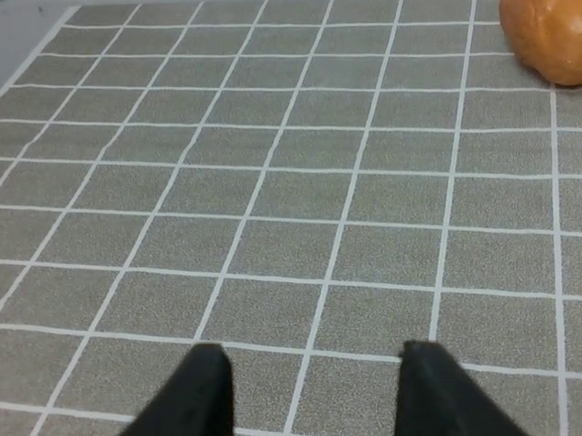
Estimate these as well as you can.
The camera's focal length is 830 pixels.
The scene depth at the potato seen at (569, 17) is 0.399 metres.
The surface at (236, 132) and the potato seen at (569, 17) are 0.174 metres apart.
Measured from the camera, the surface at (236, 328) is 0.322 metres away.
